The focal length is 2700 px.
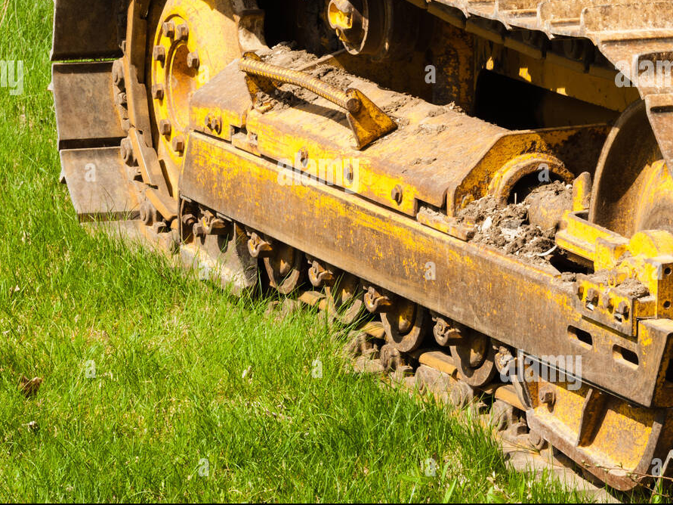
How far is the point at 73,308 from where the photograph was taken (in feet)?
33.2

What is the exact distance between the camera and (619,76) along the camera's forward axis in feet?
21.4

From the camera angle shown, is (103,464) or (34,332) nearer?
(103,464)

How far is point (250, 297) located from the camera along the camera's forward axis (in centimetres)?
1026

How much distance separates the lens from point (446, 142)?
8.27 meters

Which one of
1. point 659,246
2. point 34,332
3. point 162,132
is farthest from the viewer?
point 162,132

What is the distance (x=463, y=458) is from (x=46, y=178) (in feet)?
17.3

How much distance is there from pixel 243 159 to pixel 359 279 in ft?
2.21

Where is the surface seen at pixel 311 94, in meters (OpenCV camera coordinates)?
(-0.09, -0.56, 9.52)

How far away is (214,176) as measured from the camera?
1002 cm

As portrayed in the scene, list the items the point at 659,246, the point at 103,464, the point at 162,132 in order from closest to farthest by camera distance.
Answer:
1. the point at 659,246
2. the point at 103,464
3. the point at 162,132

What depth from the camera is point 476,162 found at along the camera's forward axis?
7.81 meters

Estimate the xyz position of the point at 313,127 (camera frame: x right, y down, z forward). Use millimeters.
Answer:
(-76, -422, 9103)

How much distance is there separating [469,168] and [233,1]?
3.04 meters

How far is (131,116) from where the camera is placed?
12.5 meters

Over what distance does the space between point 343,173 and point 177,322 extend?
4.37 ft

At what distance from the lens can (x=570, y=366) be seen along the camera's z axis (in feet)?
23.1

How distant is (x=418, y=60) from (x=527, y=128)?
49 cm

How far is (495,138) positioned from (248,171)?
74.3 inches

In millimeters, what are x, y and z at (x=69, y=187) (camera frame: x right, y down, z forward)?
(-1209, -292, 12192)

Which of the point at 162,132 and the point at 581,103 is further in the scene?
the point at 162,132

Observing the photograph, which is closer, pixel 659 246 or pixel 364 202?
pixel 659 246

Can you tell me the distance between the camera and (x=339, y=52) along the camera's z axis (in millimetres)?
9560
